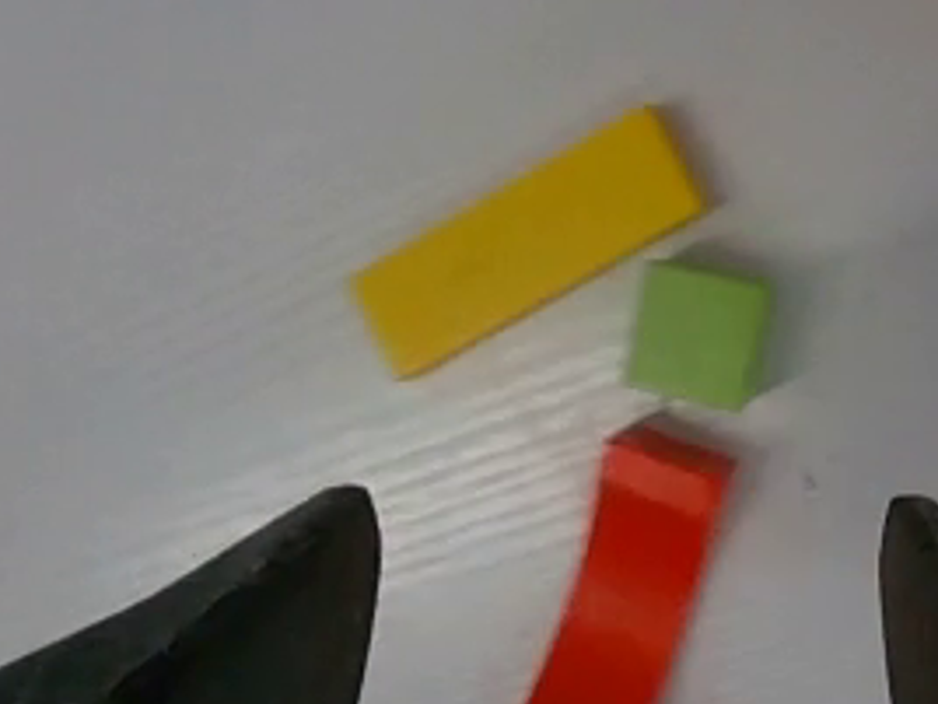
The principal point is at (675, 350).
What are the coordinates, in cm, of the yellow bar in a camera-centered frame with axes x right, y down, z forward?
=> (-1.3, -3.2, 28.1)
